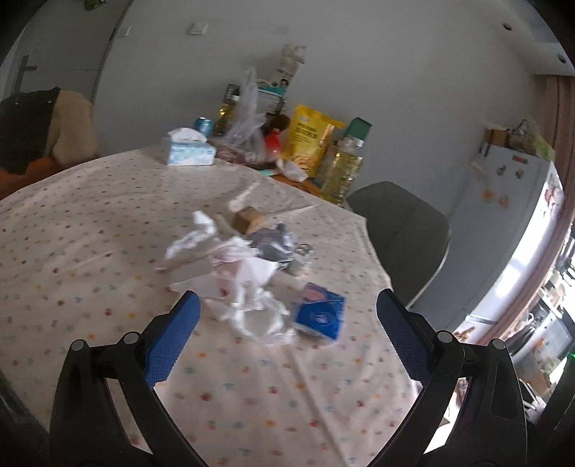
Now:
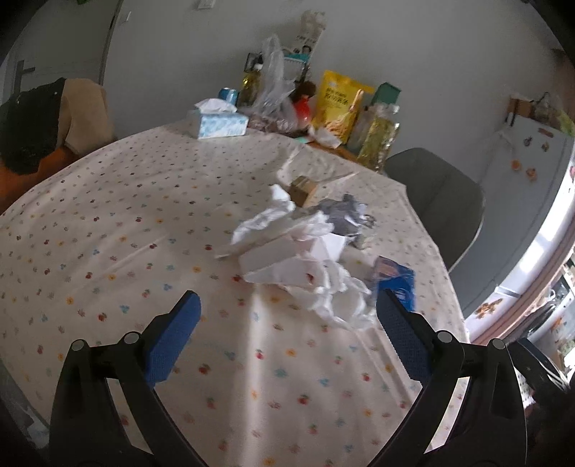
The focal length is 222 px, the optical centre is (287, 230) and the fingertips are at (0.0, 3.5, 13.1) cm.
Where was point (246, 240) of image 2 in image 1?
[179, 257]
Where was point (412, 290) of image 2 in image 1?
[338, 315]
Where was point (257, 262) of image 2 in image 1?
[183, 276]
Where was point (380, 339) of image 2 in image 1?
[294, 357]
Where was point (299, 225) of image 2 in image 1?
[221, 247]
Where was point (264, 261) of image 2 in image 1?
[188, 275]
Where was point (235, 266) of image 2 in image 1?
[167, 277]
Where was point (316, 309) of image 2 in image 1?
[229, 321]
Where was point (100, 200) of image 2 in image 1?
[73, 211]
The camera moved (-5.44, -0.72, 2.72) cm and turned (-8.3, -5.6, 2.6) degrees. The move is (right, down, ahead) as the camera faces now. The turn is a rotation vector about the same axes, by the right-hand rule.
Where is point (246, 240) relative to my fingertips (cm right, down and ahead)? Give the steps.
In image 1: (179, 257)
Lens distortion: too large to triangulate
Depth ≈ 18.8 cm
Right of the camera = (x − centre x) × depth ÷ focal length = (246 − 287) × 18.8 ÷ 222 = -3.5 cm
Down from the camera = (y − centre y) × depth ÷ focal length = (240 − 230) × 18.8 ÷ 222 = 0.8 cm
From the fingertips = (right, down, depth) − fingertips = (-3.5, 0.8, 18.8) − (0.0, 3.5, 13.1) = (-3.5, -2.7, 5.7) cm
Would closing now pinch that exact spot? no
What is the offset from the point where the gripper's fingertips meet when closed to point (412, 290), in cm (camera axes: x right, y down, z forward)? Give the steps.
In image 1: (338, 315)
Lens distortion: too large to triangulate
Depth ≈ 21.1 cm
Right of the camera ≈ 13.9 cm
Down from the camera ≈ 6.7 cm
From the fingertips = (right, down, depth) − fingertips = (13.9, 6.7, 21.1) − (0.0, 3.5, 13.1) = (13.9, 3.2, 8.0) cm
Would closing now pinch that exact spot? no
